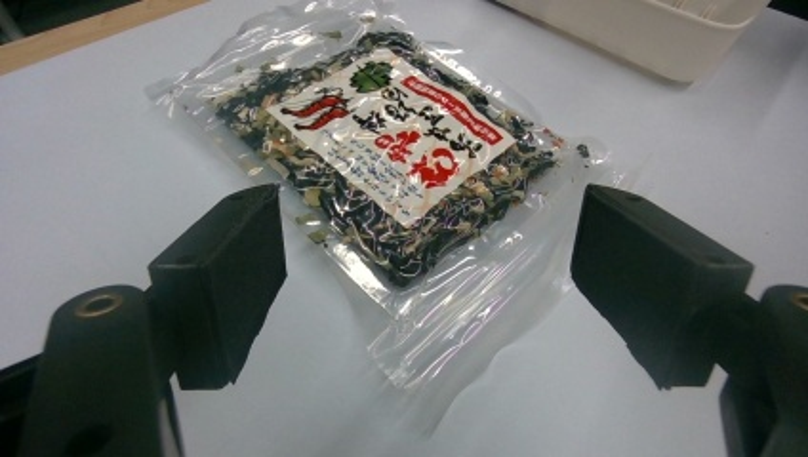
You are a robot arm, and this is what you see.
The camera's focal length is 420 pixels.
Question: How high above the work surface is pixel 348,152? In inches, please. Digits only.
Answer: 0.6

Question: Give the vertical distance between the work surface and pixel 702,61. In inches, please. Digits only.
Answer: 1.0

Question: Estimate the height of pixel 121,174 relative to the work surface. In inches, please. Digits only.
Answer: 0.0

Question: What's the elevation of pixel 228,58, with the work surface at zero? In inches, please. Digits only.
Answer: 0.7

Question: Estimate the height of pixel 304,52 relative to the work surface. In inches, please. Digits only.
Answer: 0.6

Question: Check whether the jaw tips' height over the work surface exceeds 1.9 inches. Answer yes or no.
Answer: Yes

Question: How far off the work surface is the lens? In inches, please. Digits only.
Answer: 7.1

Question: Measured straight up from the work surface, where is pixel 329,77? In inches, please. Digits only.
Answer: 0.6

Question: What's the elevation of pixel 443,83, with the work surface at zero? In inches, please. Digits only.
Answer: 0.7

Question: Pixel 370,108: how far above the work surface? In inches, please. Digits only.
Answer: 0.6

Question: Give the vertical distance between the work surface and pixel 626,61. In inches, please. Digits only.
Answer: 0.0

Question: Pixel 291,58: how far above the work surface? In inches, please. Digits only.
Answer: 0.6

